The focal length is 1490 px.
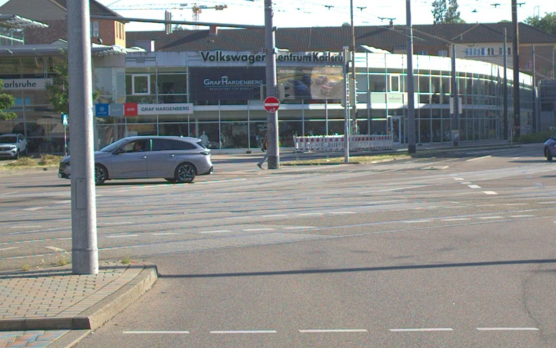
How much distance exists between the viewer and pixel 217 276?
52.6 ft

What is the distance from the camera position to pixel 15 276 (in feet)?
49.3

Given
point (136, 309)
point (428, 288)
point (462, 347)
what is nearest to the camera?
point (462, 347)

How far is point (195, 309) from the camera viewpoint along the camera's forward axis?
43.6 ft

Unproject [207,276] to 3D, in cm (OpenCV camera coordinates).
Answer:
(-75, 109, 1601)

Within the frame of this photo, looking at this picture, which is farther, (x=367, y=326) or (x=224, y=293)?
(x=224, y=293)

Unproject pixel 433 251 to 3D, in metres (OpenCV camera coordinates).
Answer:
(1.97, 0.98, 18.89)

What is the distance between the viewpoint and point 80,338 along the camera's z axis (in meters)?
11.1

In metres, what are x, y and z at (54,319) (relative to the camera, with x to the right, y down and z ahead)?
(-1.74, 1.11, 11.63)

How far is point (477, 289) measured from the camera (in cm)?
1504

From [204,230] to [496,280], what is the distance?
8.04 m

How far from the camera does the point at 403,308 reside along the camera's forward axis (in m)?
13.3

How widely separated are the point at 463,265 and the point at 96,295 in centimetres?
563

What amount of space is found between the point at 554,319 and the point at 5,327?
460cm

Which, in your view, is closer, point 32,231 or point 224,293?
point 224,293

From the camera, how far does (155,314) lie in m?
12.8

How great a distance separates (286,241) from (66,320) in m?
9.03

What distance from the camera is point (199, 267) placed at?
1704 centimetres

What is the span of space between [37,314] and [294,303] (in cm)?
276

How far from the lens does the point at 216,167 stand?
45299 mm

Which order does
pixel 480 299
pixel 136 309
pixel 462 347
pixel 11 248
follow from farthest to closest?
pixel 11 248 → pixel 480 299 → pixel 136 309 → pixel 462 347

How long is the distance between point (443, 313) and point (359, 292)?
1811mm

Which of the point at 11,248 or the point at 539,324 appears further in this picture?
the point at 11,248
